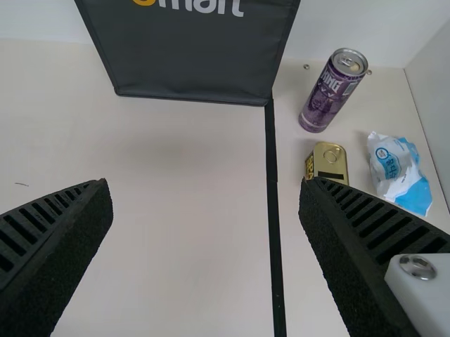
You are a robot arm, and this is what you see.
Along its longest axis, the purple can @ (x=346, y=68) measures 156 millimeters.
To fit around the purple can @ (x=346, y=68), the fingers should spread 55 millimeters.
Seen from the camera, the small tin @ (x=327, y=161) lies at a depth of 448 millimeters.
